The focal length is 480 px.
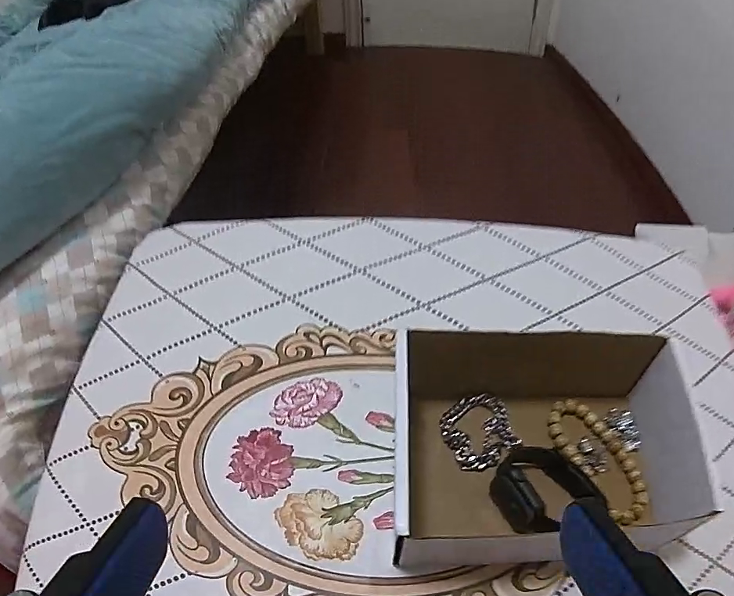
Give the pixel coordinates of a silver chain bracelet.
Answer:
[475, 432]

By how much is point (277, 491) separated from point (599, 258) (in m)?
0.340

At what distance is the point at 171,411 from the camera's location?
12.17 inches

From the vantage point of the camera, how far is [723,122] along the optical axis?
847 mm

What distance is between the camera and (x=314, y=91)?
1.659 m

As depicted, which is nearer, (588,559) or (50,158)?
(588,559)

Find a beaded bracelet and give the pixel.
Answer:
(592, 456)

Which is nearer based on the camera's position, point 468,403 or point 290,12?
point 468,403

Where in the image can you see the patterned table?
(358, 276)

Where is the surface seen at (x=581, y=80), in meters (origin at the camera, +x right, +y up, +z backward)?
(0.854, 0.900, -1.663)

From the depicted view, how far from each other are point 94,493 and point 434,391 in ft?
0.791

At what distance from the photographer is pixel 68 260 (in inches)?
15.81

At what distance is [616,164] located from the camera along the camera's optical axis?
1.357m

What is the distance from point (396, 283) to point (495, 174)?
3.320 ft

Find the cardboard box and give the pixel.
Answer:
(534, 367)

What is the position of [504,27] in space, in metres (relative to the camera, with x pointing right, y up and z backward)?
(0.626, 1.271, -1.913)

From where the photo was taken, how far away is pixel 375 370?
33.0 centimetres

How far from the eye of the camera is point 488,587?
0.228 m

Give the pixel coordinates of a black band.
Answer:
(530,495)

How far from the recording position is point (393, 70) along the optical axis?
179.9cm

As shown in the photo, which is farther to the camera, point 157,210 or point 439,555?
point 157,210

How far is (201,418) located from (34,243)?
26.5 cm
